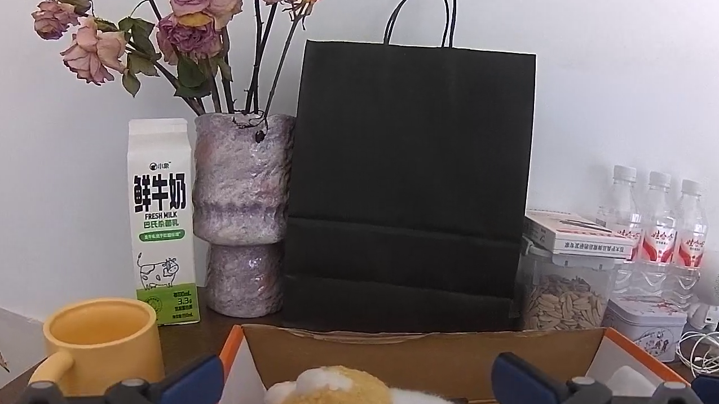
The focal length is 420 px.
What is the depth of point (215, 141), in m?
0.432
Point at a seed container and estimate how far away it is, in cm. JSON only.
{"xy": [564, 288], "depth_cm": 43.2}
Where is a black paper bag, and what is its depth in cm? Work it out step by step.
Location: (406, 181)
Endpoints: (293, 156), (527, 177)
Span in the image = √((527 − 293)² + (177 − 156)²) = 235 px
Real span ≈ 24.9 cm
Depth = focal length × real span ÷ span in the image = 420 × 24.9 ÷ 235 = 44.5 cm
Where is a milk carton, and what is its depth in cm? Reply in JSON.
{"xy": [161, 221], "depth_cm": 41.8}
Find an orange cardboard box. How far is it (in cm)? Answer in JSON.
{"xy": [418, 342], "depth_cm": 32.1}
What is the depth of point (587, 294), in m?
0.425
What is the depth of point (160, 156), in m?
0.403
